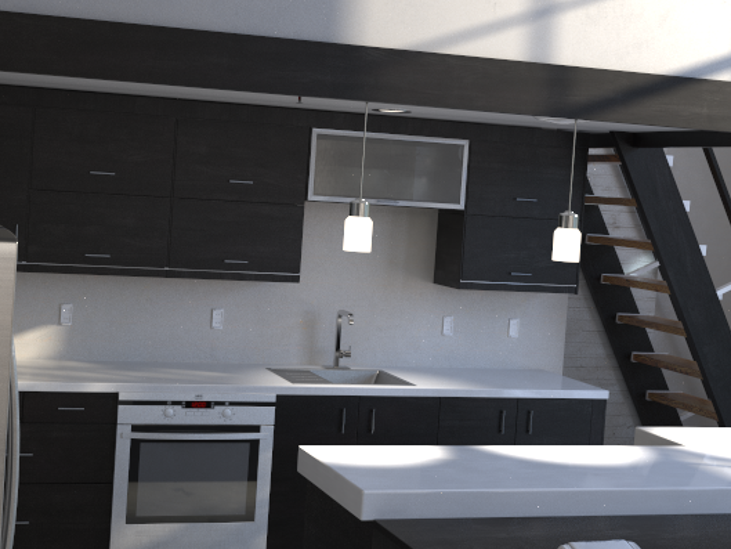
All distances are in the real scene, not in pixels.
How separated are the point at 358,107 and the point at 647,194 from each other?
1836 millimetres

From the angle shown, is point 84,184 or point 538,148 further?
point 538,148

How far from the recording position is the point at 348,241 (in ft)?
14.6

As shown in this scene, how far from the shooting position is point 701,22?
15.9 feet

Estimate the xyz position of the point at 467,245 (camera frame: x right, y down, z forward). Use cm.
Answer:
(55, -16, 678)

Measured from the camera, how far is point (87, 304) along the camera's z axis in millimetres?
6359

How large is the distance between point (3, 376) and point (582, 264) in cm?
605

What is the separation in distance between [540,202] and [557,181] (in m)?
0.15

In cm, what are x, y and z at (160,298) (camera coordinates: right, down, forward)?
(-109, 13, 651)

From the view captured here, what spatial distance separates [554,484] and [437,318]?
2993 mm

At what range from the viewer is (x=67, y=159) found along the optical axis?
5.92 meters

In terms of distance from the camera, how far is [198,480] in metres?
5.95

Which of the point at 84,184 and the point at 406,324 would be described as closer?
the point at 84,184

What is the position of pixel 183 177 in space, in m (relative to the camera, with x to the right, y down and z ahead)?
(-0.92, -0.49, 6.15)

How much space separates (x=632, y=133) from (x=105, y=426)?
3239mm

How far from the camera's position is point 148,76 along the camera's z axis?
13.2ft

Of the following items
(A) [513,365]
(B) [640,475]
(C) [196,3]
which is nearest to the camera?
(C) [196,3]

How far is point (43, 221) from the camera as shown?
19.4 feet

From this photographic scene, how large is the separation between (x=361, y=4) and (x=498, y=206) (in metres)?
2.68

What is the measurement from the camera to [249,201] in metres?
6.30

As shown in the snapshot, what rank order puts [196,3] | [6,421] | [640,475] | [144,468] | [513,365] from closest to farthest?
[6,421] → [196,3] → [640,475] → [144,468] → [513,365]

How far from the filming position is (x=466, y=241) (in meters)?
6.77

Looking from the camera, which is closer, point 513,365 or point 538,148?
point 538,148
